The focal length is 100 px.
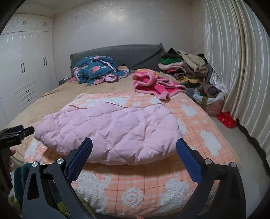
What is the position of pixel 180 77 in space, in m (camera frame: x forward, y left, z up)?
(1.594, -0.794, 0.574)

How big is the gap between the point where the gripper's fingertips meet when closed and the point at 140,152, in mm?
153

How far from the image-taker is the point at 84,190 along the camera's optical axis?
22.6cm

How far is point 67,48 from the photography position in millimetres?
1978

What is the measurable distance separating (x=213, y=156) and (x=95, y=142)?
429 millimetres

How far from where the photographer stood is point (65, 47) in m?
1.960

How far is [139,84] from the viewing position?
0.936 metres

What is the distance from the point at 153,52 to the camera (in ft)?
6.385

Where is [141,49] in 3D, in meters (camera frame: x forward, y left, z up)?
(1.959, -0.162, 1.323)

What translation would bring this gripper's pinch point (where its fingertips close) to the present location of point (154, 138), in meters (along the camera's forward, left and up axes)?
(0.154, -0.057, -0.042)

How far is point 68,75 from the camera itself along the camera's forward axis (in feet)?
7.713

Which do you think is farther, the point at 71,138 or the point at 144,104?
the point at 144,104

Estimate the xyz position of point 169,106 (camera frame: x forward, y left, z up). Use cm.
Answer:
(66.7, -23.7, 2.9)

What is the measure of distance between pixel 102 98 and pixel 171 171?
0.736m

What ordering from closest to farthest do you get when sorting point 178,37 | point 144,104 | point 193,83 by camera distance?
point 144,104 < point 193,83 < point 178,37

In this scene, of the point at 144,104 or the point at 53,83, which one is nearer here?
the point at 144,104

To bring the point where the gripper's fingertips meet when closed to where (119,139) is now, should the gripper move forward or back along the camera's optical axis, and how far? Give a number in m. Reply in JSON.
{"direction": "forward", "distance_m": 0.161}

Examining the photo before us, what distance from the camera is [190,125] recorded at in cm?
45.9

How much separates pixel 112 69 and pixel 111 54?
94.1 centimetres

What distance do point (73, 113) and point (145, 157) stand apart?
381mm

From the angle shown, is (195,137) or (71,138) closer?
(71,138)

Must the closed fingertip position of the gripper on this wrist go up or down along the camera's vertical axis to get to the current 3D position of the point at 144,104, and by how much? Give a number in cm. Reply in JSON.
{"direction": "up", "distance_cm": 8.0}

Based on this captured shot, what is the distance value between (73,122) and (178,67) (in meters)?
1.803

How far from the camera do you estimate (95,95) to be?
0.889 meters

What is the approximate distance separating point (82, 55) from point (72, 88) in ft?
3.989

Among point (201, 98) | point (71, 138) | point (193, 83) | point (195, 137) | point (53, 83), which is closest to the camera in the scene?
point (71, 138)

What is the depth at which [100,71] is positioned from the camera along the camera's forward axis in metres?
1.320
